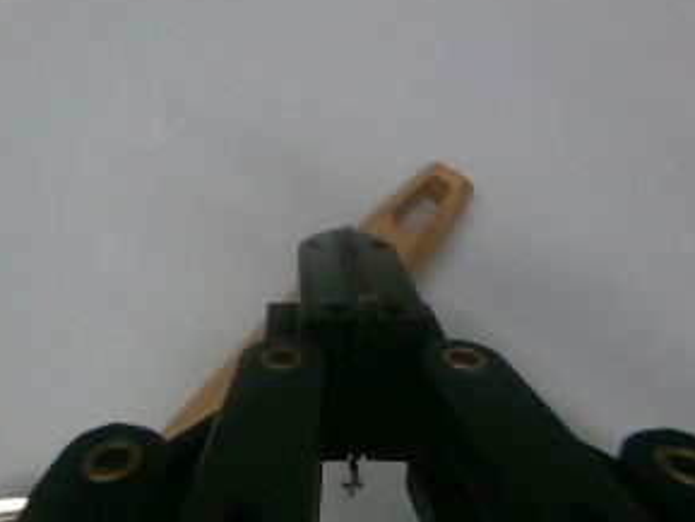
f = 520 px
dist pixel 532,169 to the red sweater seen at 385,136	not found
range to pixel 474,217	16.6cm
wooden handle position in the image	407,217
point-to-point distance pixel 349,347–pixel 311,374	1.2cm
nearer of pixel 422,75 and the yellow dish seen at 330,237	not in frame
